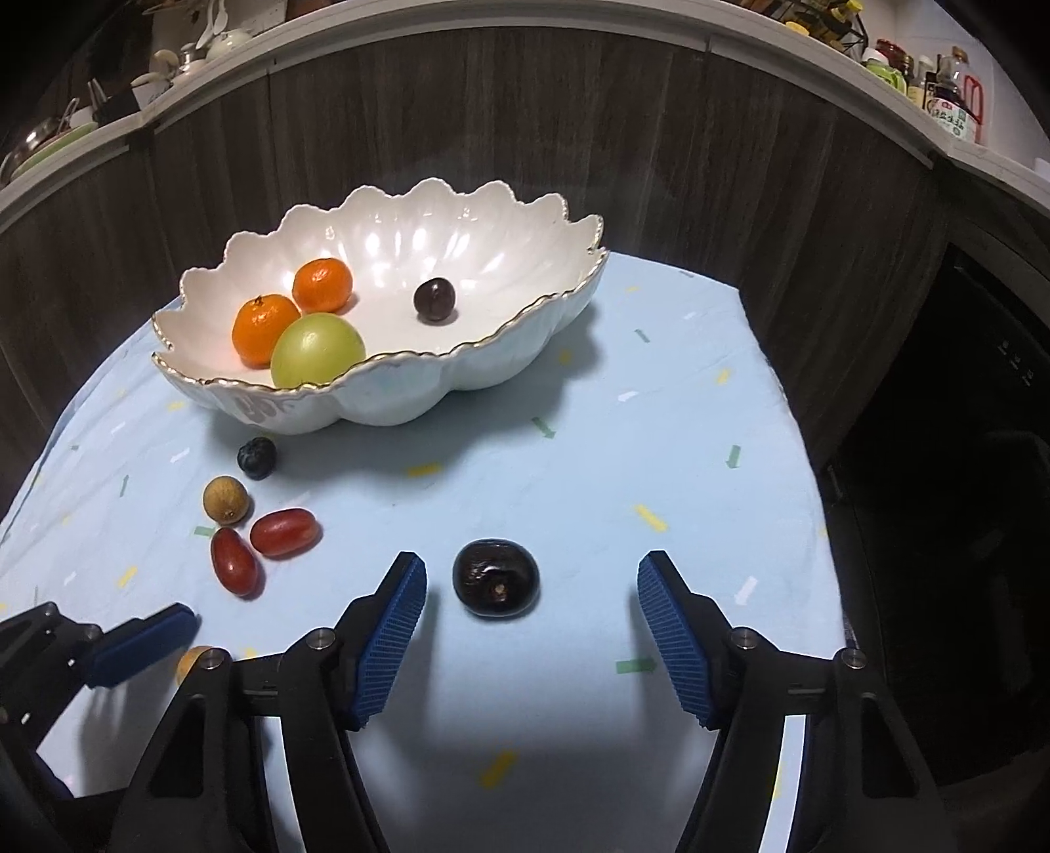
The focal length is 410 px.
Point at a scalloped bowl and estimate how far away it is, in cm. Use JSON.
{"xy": [407, 394], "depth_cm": 14.0}
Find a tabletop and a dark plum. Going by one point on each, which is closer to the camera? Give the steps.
Tabletop: pixel (657, 460), depth ≈ 18.1 cm
Dark plum: pixel (496, 578), depth ≈ 12.3 cm
Comparison: 12.3 < 18.1
Answer: dark plum
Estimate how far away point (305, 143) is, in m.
0.387
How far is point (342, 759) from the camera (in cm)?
4.8
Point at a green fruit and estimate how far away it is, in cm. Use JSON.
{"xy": [317, 350], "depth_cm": 15.9}
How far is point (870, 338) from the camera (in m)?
0.452
